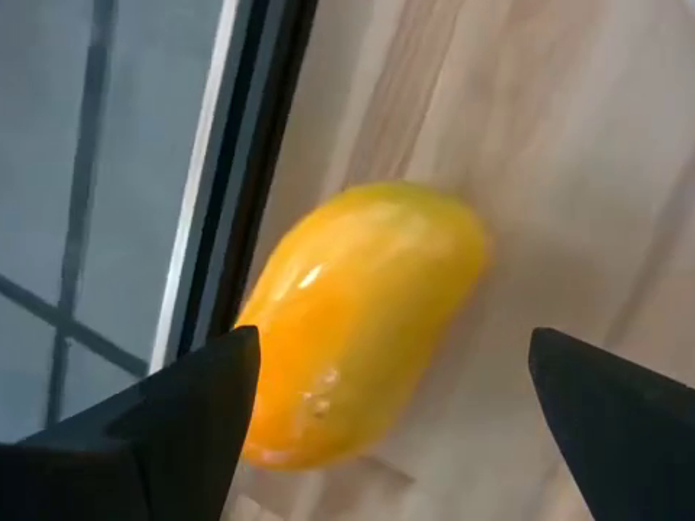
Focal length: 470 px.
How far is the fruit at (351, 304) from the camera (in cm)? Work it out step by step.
Real size ~ 9.6 cm
Edges: (260, 465), (419, 187)
Apparent size = sqrt((419 - 260)**2 + (465 - 187)**2) = 320 px
Depth = focal length * real size / apparent size = 470 * 9.6 / 320 = 14.1 cm
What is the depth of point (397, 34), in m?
0.16
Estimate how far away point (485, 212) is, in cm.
16.1
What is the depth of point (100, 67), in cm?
121.3
